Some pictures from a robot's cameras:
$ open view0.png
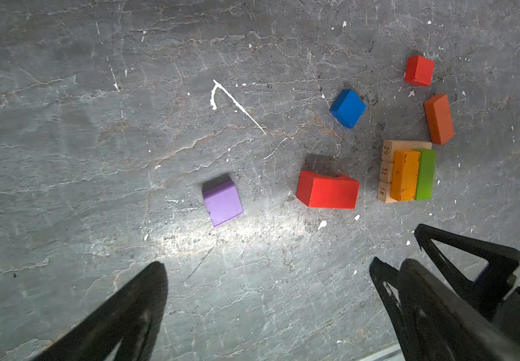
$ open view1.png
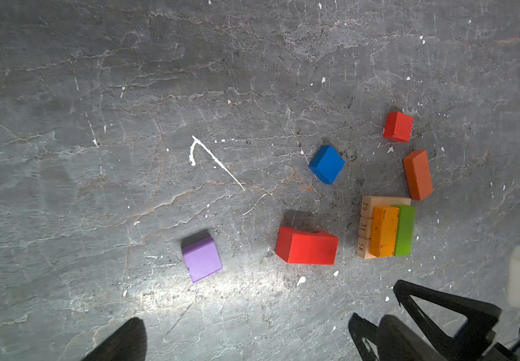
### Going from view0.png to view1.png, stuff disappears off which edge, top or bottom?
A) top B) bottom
B

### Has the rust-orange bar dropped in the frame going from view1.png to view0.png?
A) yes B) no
B

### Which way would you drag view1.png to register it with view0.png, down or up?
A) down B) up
B

